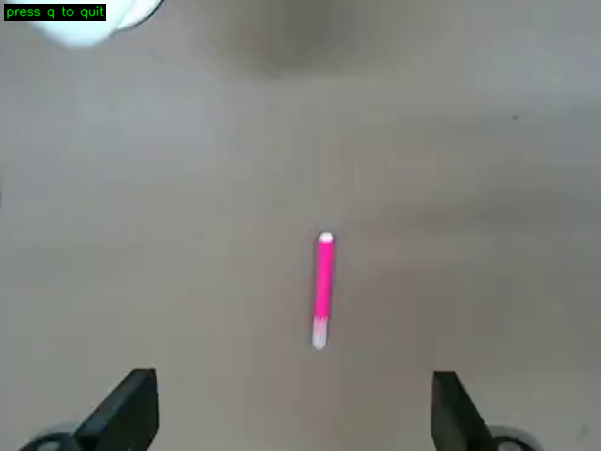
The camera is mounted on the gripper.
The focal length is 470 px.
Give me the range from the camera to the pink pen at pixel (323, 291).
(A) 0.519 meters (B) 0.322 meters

(A) 0.519 meters

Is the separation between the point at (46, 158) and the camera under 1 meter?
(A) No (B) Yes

(B) Yes

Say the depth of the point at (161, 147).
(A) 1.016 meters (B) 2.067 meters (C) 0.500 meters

(C) 0.500 meters

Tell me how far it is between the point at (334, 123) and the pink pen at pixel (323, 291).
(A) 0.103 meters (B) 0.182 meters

(B) 0.182 meters

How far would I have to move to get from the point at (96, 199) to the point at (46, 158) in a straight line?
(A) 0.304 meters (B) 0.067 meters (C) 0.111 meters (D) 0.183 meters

(B) 0.067 meters

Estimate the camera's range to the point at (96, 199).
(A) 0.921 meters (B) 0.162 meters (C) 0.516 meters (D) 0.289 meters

(C) 0.516 meters

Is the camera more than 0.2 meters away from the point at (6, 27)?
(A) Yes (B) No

(A) Yes

